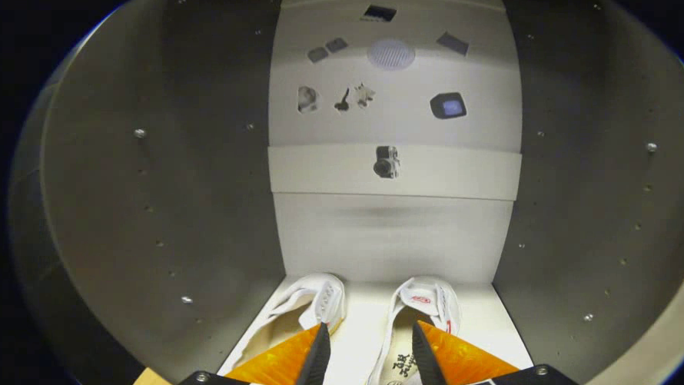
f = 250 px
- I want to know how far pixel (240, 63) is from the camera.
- The camera sees pixel (240, 63) at a depth of 24.7cm.
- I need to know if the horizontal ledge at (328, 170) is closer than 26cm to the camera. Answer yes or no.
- no
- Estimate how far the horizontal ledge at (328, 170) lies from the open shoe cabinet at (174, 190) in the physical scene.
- The distance of the open shoe cabinet at (174, 190) from the horizontal ledge at (328, 170) is about 19.2cm.
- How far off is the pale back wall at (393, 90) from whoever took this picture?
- The camera sees the pale back wall at (393, 90) at a depth of 29.1cm.
